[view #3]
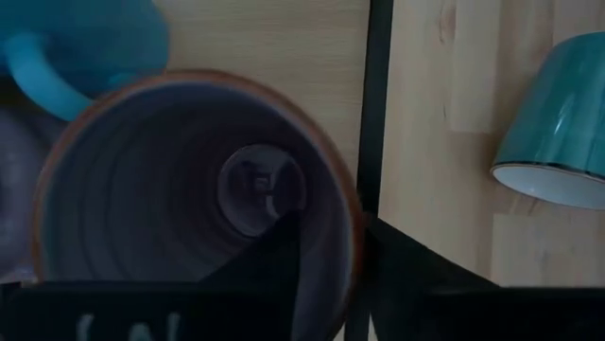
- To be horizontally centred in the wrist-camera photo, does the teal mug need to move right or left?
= left
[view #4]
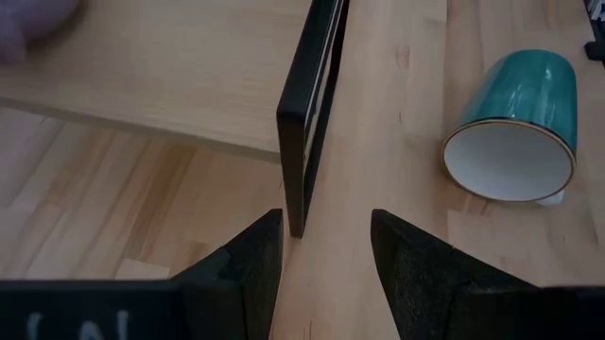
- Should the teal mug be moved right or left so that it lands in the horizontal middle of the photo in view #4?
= left
